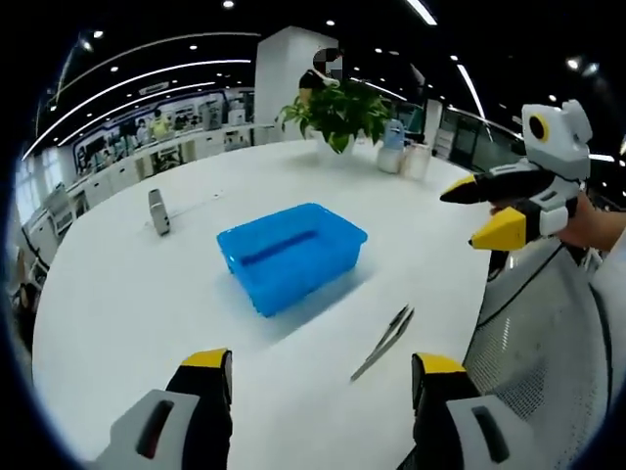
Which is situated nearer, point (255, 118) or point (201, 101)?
point (255, 118)

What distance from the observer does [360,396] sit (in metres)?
0.159

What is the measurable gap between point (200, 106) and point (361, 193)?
585.2 centimetres

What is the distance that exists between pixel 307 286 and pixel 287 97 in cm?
296.1

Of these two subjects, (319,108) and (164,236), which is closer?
(164,236)

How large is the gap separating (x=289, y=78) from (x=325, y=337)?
308.4 cm

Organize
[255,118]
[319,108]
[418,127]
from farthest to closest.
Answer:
[255,118] > [418,127] > [319,108]

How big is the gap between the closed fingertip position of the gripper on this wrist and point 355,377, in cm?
9.1

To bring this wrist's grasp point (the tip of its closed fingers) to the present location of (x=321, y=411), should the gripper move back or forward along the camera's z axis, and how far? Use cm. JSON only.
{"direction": "forward", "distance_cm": 3.0}

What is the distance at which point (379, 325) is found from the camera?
22.3 cm

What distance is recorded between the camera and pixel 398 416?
0.459 feet

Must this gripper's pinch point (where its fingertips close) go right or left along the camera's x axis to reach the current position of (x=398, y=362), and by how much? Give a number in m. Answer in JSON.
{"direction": "right", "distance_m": 0.075}

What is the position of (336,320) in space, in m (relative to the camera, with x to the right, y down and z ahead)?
(0.014, 0.077, 0.227)

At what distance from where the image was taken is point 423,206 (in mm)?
502

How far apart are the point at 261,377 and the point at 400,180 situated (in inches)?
27.53

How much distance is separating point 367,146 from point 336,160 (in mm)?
568

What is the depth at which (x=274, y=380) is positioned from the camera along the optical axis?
166 mm

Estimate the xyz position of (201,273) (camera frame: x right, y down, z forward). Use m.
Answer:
(-0.178, 0.030, 0.261)

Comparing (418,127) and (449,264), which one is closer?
(449,264)

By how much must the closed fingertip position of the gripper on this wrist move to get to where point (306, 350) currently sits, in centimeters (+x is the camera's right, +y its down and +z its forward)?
(-2.2, 4.1, 8.0)

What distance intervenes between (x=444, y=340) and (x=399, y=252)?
0.170 m

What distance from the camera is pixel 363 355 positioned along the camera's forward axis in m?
0.194

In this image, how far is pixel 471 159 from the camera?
4112 mm

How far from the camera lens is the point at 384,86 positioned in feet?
12.445

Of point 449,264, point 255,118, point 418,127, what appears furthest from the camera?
point 255,118

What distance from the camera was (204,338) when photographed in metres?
0.188

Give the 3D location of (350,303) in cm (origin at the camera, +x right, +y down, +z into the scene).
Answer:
(3.2, 6.1, 24.7)
